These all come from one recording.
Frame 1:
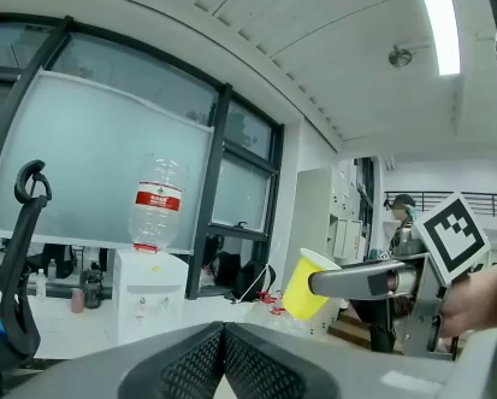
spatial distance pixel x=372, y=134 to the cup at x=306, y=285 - 3.43 m
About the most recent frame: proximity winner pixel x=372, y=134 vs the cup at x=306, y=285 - The cup at x=306, y=285
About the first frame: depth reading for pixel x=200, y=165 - 1.65 m
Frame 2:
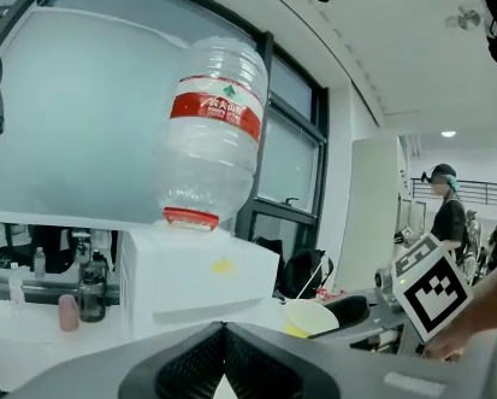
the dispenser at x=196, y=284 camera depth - 0.25 m
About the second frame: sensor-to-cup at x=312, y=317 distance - 0.21 m
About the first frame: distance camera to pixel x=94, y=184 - 1.04 m
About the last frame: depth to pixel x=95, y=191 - 0.70 m
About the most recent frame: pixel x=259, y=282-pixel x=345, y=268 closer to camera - Pixel x=259, y=282
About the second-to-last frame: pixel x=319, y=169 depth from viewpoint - 1.95 m
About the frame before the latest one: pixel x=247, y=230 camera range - 1.93 m
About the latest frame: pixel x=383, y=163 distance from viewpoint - 1.42 m
